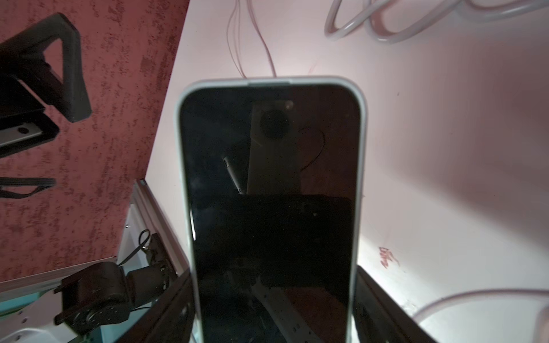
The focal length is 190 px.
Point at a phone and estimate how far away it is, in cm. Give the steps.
Pixel: (271, 137)
Edges: (182, 210), (359, 210)
Size in pixels = 359 - 182 = 177 px
Real size ≈ 7.1 cm
Depth = focal length × real size / size in pixels = 190 × 7.1 / 177 = 7.6 cm
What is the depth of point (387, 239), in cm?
16.2
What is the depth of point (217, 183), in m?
0.08
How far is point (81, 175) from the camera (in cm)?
49.1
